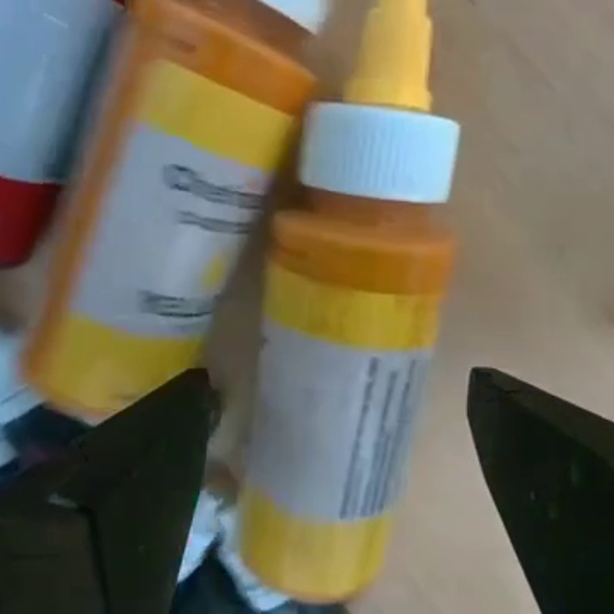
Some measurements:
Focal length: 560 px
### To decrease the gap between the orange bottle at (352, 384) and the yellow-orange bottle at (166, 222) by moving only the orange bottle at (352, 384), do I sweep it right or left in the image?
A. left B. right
A

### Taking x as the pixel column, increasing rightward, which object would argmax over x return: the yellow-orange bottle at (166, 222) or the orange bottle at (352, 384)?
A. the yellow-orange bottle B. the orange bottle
B

